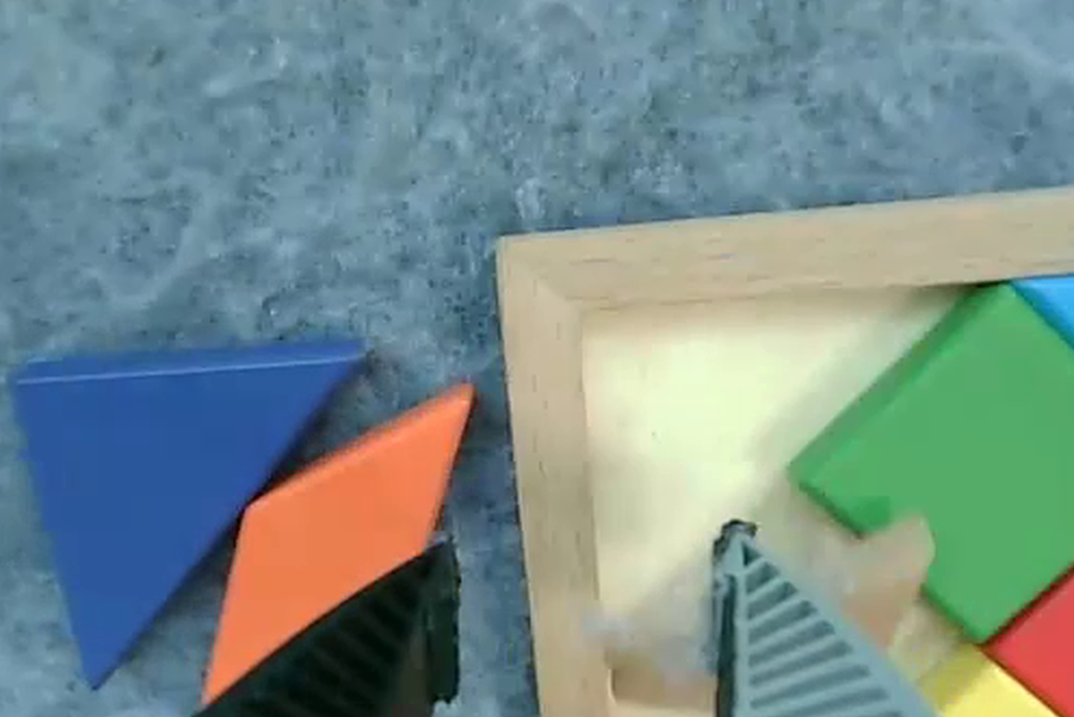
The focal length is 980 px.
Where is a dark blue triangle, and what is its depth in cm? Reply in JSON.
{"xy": [146, 451], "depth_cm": 12.8}
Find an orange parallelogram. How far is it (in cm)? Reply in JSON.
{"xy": [341, 536], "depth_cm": 13.1}
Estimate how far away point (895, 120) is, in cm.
12.2
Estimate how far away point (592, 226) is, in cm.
12.7
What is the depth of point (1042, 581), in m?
0.13
